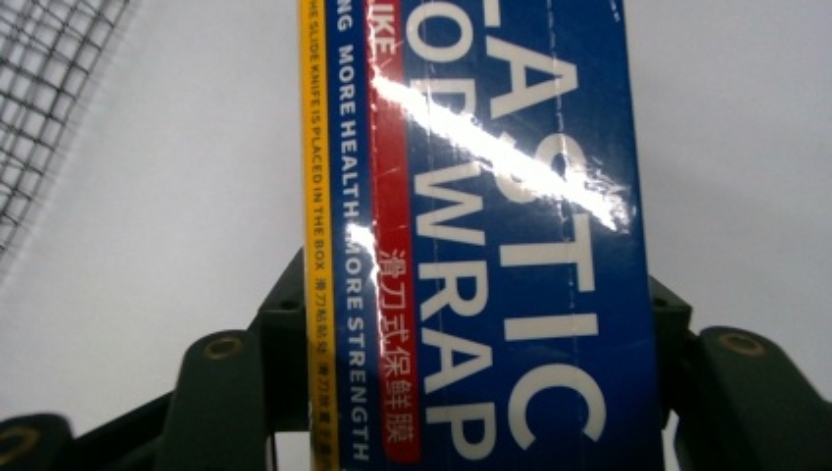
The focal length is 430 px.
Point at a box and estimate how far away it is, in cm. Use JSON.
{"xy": [483, 348], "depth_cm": 6.3}
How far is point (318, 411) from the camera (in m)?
0.07
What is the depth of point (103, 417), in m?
0.19
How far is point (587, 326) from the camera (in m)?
0.06
